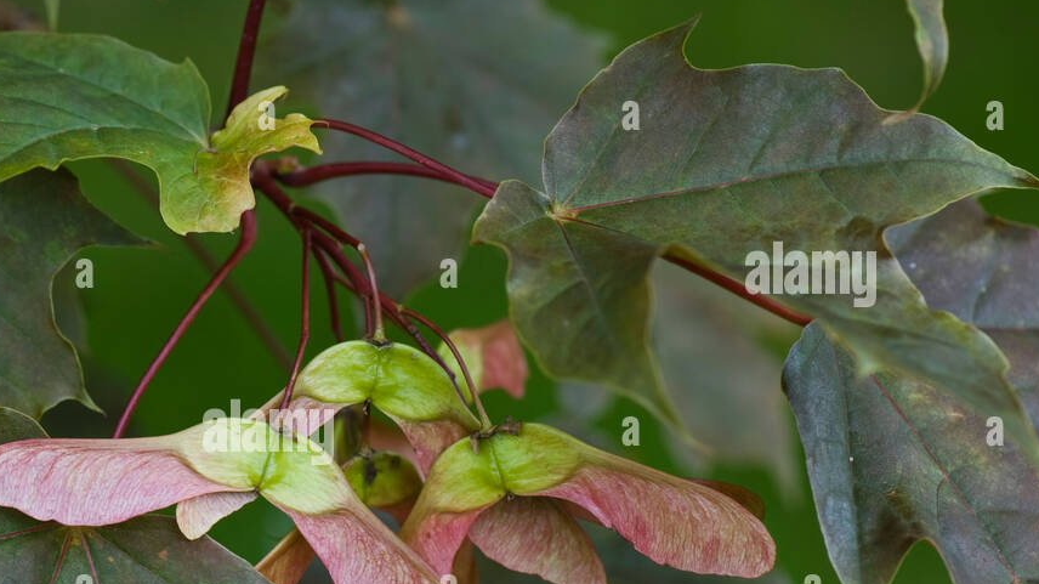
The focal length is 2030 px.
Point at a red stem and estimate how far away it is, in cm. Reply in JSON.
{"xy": [191, 315], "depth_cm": 30.1}
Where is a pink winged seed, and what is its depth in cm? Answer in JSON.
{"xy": [78, 478], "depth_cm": 27.4}
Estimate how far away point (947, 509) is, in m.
0.29
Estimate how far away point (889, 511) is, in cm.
29.0
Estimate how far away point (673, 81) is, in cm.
28.5
